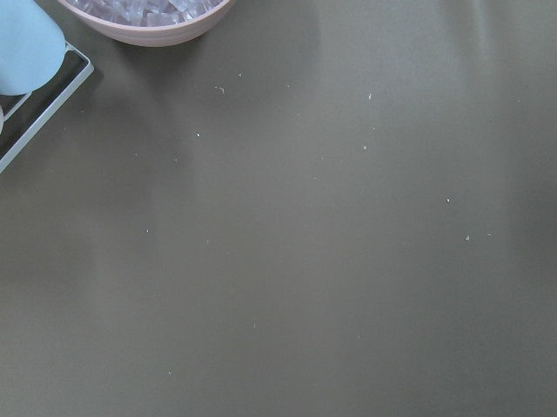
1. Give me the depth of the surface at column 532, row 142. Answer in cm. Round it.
49cm
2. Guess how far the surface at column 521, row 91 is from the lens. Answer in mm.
491mm
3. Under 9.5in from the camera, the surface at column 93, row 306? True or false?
False
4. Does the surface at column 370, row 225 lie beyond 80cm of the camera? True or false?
False
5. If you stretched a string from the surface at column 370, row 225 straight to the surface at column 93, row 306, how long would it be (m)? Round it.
0.29m
